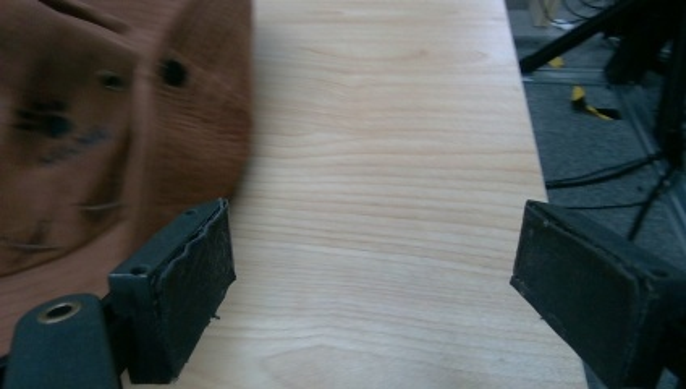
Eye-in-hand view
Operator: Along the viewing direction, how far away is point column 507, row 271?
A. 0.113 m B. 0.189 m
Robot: B
